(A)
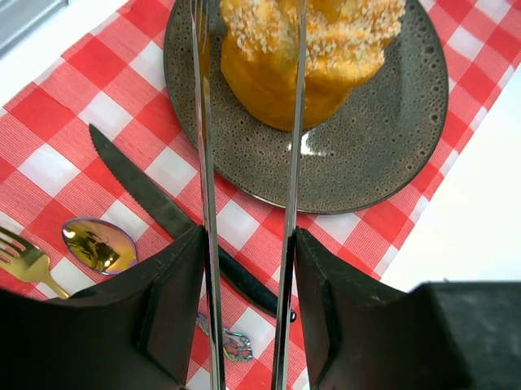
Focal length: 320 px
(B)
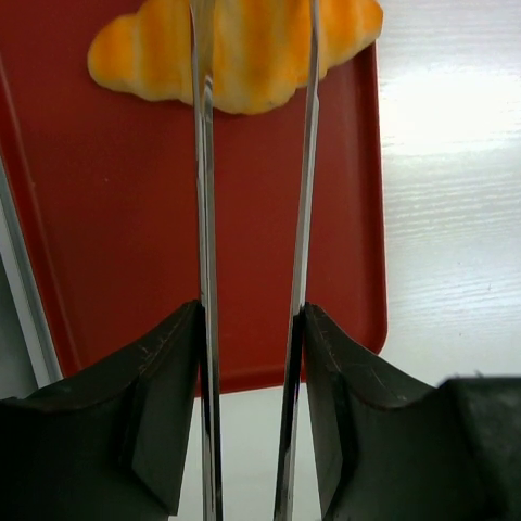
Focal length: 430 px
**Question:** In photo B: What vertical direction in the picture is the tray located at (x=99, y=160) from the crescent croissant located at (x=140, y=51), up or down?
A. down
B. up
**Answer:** A. down

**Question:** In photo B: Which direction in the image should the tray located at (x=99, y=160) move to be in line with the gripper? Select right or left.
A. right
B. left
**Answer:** A. right

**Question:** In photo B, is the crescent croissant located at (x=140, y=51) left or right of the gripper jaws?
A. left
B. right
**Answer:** A. left

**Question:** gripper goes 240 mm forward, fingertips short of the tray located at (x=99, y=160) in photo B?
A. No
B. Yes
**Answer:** A. No

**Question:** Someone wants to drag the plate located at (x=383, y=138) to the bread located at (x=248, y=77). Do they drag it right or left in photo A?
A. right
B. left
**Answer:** B. left

